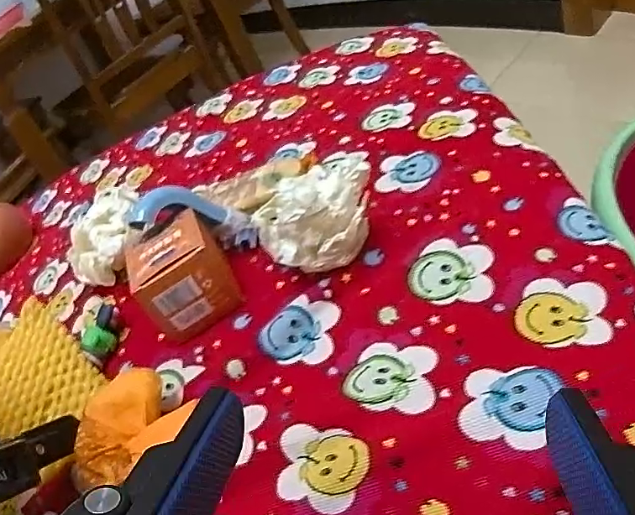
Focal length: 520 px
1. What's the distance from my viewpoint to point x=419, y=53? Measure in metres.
0.406 m
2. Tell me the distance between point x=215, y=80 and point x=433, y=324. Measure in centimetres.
142.1 cm
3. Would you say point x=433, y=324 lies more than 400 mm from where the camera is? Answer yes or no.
No
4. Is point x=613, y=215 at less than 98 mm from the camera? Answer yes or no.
No
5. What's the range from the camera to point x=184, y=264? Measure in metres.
0.241 m
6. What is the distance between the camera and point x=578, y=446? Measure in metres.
0.084 m
